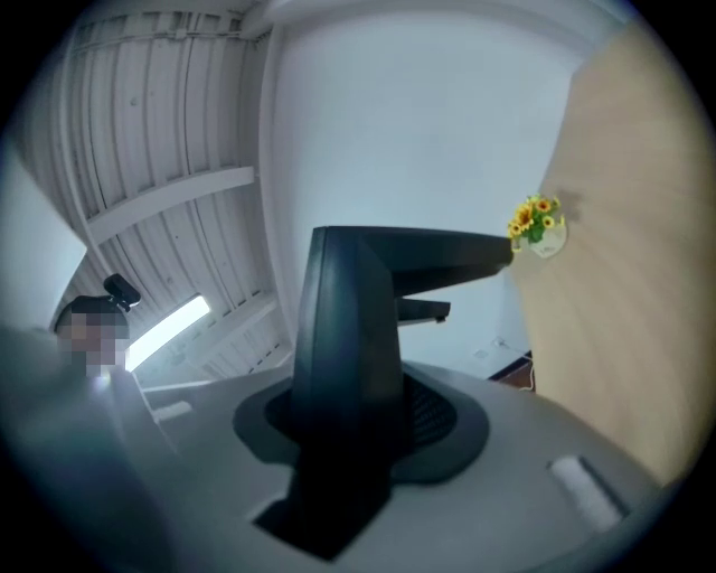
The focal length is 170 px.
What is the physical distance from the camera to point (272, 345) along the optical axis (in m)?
2.930

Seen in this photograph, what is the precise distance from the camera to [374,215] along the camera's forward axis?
957 millimetres

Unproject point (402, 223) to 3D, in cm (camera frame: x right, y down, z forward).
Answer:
(24.3, -33.1, 89.8)

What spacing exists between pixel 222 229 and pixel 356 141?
1398 millimetres

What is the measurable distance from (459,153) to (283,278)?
189.0cm

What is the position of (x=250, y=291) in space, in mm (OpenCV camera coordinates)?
(-1376, 112, 1935)

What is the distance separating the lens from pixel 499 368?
3.334ft

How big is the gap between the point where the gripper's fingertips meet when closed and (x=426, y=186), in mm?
877

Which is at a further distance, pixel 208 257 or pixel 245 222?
pixel 245 222

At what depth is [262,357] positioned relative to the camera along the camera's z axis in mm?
2795

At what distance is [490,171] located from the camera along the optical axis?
0.535 meters

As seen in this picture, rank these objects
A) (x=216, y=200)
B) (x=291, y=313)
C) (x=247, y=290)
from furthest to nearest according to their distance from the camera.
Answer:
(x=291, y=313) → (x=247, y=290) → (x=216, y=200)

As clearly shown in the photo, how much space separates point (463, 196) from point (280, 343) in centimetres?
362.3

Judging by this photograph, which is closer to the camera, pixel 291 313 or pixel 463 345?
pixel 463 345

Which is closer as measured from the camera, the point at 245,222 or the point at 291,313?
the point at 245,222

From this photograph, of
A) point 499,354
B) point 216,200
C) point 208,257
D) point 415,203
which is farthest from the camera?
point 208,257

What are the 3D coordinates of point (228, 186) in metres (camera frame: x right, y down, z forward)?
(-1.011, -0.752, 1.023)

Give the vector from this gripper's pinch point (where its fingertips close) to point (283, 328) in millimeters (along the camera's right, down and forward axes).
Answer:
(-1245, 713, 2539)

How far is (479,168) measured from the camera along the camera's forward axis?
1.820ft

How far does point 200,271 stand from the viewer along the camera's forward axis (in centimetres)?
126.7

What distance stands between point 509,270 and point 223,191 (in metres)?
2.125

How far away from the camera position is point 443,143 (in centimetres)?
57.4

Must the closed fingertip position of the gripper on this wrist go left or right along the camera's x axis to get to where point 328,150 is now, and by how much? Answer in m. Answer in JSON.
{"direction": "left", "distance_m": 0.174}

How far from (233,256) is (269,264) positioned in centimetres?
39.5

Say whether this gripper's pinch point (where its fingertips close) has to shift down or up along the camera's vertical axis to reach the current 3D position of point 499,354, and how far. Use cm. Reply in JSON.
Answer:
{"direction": "down", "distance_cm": 46.3}

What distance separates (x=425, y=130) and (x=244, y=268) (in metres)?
2.041

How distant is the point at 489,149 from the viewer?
1.598 feet
